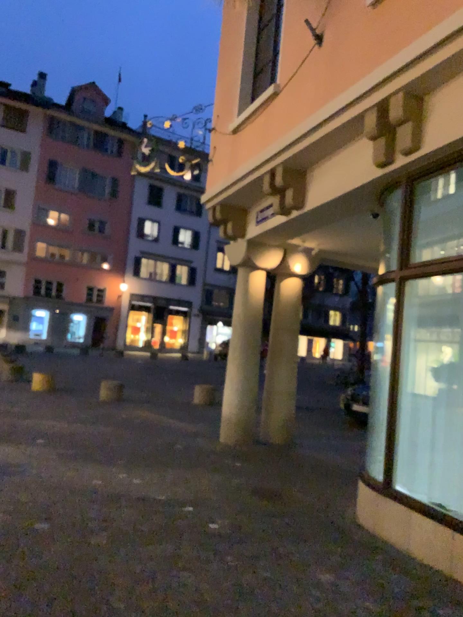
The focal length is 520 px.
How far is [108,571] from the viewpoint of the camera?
2.94m

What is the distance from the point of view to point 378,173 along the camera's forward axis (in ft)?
14.3

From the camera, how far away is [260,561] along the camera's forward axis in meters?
3.24

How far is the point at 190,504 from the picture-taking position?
4273 mm

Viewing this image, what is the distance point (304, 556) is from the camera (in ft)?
11.2

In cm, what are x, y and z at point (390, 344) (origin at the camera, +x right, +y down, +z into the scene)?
(130, 35, 419)

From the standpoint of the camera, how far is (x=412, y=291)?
4.04 m

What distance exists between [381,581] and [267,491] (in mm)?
1820

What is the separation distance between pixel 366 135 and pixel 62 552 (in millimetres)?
3837

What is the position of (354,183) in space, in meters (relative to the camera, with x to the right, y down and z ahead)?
(1.14, -1.09, 4.77)

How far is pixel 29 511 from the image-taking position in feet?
12.4

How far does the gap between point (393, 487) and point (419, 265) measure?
1.76 meters

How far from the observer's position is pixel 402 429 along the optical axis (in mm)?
4062

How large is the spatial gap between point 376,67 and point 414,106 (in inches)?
17.1

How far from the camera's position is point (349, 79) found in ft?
14.7

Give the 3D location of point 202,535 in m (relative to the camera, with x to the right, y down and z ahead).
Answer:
(-0.20, 1.63, 3.61)
